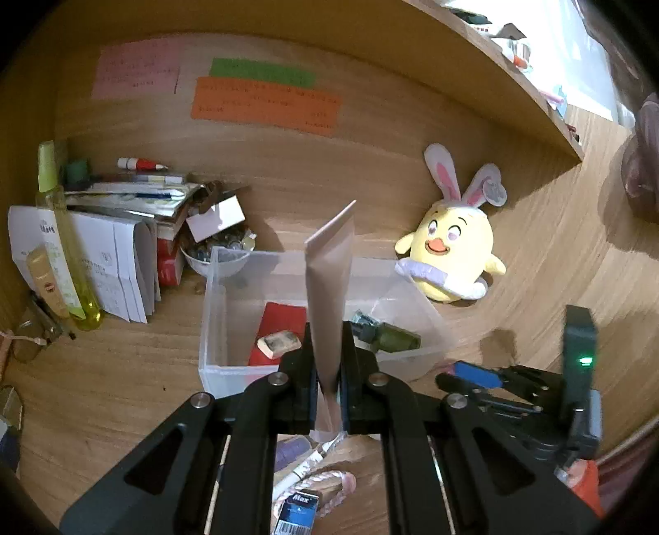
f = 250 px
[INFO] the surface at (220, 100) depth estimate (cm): 26.4
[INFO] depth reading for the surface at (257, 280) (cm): 31.5
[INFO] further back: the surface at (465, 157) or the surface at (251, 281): surface at (465, 157)
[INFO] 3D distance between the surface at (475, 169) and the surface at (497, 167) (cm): 5.8
